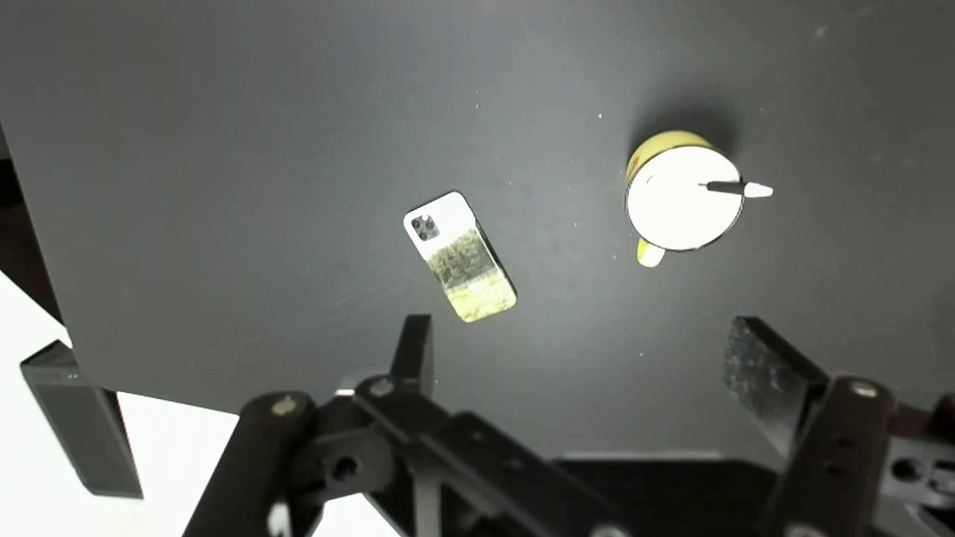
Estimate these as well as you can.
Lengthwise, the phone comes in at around 0.15 m.
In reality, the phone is 0.07 m wide.
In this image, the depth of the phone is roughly 0.61 m.
